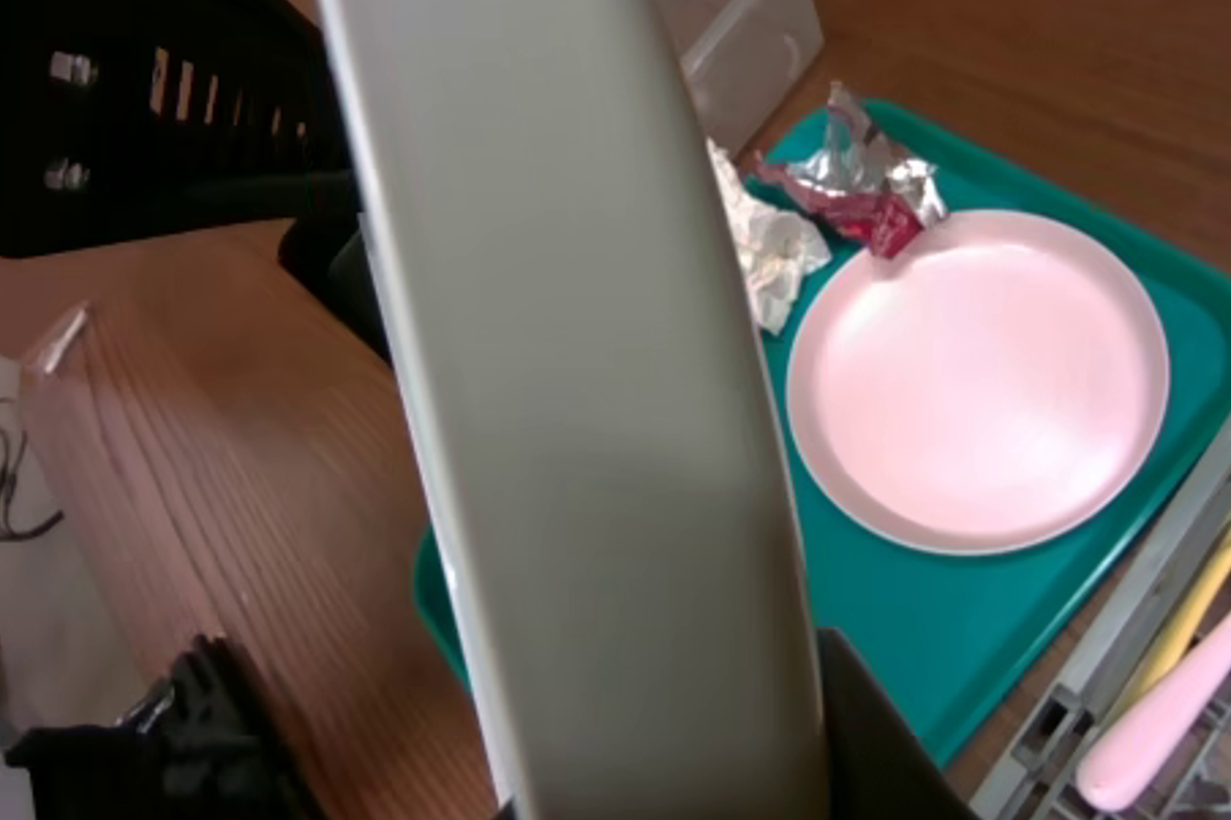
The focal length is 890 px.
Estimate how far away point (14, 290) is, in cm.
76.8
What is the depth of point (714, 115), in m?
0.54
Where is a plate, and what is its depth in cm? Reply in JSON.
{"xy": [979, 358], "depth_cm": 46.0}
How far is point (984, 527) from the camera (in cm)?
42.0
